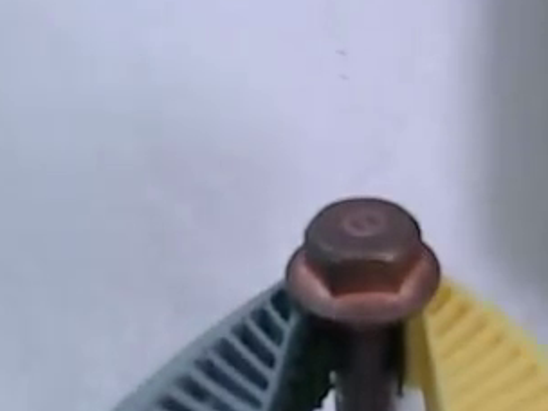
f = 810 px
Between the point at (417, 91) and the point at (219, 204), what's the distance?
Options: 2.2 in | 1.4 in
2.2 in

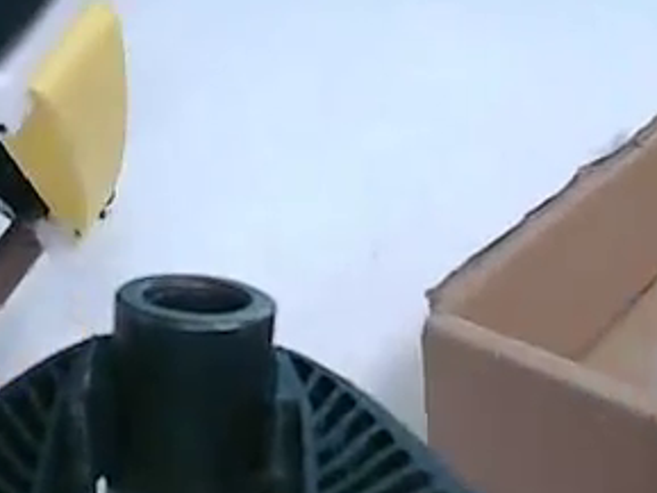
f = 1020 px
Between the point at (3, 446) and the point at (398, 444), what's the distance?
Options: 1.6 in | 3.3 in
1.6 in

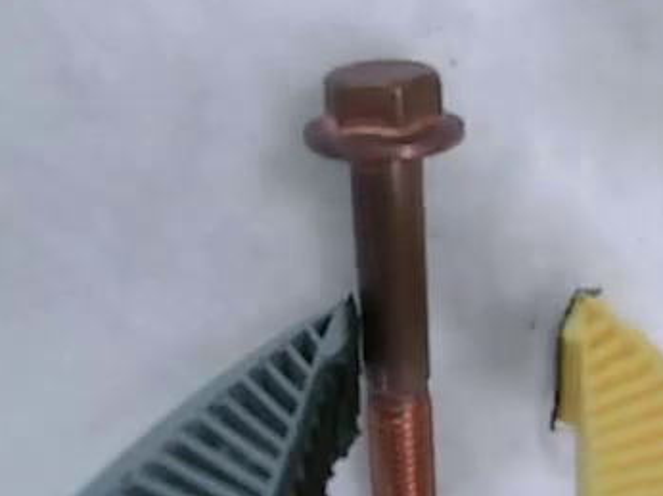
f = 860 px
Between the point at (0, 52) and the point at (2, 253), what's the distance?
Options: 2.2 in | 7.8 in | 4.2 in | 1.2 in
1.2 in

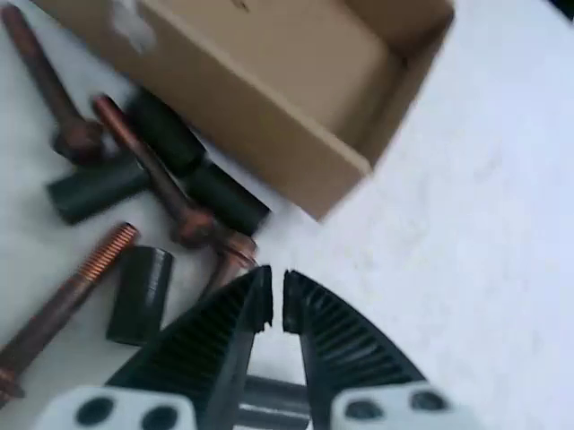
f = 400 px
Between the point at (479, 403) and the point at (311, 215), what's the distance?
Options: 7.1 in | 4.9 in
4.9 in

